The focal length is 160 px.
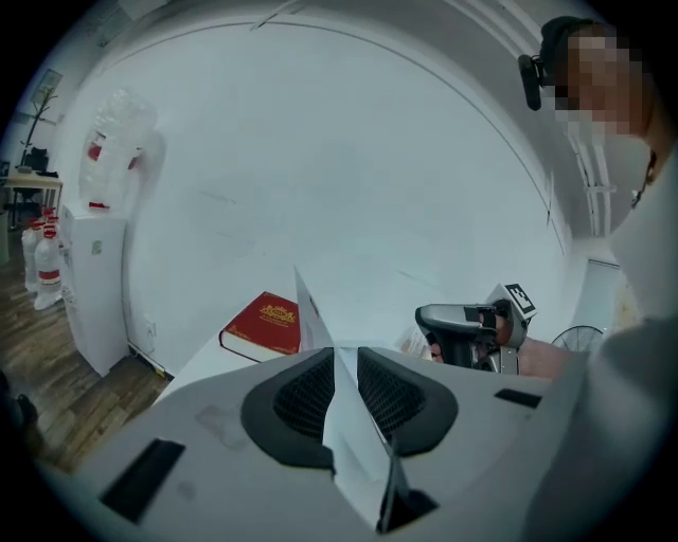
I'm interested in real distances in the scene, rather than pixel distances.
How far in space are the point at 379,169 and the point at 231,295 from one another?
27.98 inches

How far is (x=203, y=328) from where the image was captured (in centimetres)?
51.8

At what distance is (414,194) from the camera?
550 millimetres

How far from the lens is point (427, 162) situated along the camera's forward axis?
53.3cm

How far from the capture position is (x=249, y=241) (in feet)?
1.63

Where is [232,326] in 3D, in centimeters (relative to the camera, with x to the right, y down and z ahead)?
(-23.8, 12.6, 29.9)

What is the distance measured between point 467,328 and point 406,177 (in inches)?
22.48

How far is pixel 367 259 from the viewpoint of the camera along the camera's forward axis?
569 mm

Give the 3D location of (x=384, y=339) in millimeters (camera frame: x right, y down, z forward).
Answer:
(183, 302, 642)

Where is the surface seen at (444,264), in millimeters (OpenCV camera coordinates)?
(444, -22, 621)

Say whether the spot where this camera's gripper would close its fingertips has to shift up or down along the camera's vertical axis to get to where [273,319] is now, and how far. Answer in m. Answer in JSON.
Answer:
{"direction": "down", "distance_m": 0.085}

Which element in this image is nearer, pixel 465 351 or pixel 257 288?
pixel 465 351

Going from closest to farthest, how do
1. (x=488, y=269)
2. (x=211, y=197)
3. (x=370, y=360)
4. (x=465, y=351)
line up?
1. (x=370, y=360)
2. (x=465, y=351)
3. (x=211, y=197)
4. (x=488, y=269)

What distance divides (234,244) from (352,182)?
1.507 feet

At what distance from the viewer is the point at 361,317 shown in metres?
0.61

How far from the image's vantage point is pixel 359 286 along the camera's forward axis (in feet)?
1.91

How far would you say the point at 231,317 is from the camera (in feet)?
1.73

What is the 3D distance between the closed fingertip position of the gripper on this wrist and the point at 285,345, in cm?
27.8

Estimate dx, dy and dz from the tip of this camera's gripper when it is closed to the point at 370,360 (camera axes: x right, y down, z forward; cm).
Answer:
(1.0, 0.3, -2.0)

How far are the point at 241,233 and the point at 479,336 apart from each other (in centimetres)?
65.1

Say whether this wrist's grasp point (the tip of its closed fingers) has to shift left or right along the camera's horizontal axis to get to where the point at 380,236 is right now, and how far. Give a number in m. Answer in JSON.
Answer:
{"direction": "right", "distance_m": 0.134}

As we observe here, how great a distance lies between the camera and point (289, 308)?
0.50 m

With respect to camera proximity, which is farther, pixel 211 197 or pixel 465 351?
pixel 211 197

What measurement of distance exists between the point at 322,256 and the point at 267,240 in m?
0.20

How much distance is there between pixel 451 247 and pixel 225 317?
976 millimetres

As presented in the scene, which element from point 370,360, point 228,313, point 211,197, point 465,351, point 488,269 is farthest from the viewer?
point 488,269
